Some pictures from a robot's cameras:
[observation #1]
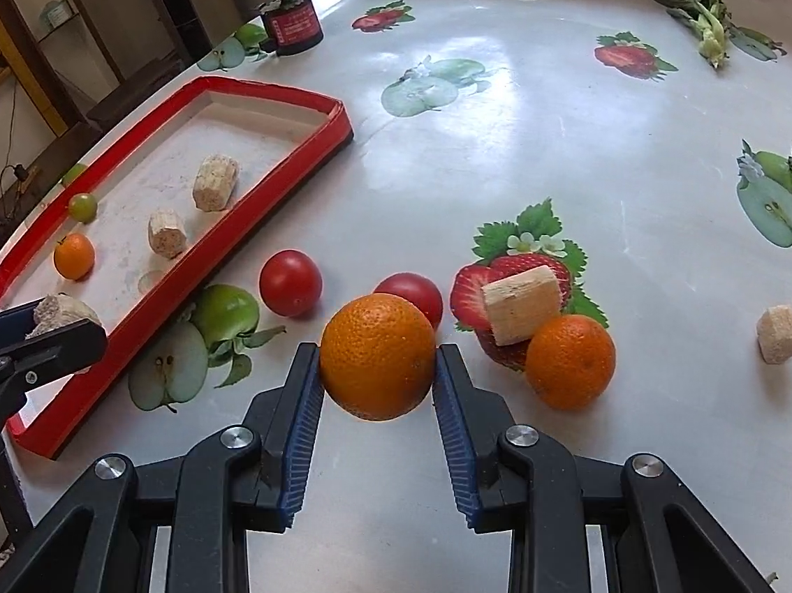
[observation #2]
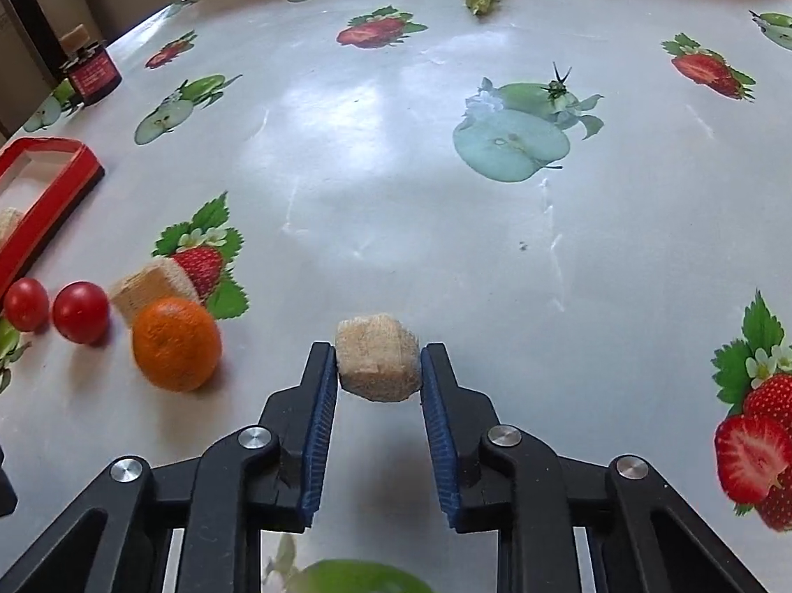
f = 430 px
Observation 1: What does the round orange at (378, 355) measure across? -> 3.1 centimeters
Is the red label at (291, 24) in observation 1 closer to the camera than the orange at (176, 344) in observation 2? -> no
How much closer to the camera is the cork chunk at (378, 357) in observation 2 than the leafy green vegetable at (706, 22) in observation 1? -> 16.9 centimeters
